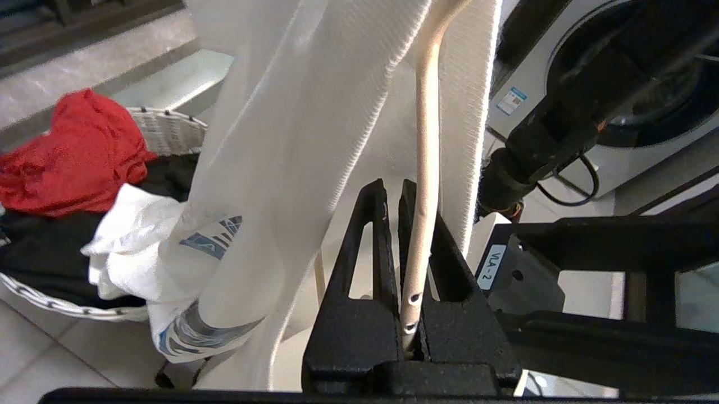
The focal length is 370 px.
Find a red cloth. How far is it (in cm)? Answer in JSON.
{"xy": [66, 173], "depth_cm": 52.4}
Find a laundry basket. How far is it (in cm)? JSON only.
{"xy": [173, 132], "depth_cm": 70.2}
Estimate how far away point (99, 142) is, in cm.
54.6
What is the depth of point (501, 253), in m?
0.25
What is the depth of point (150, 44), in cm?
83.0
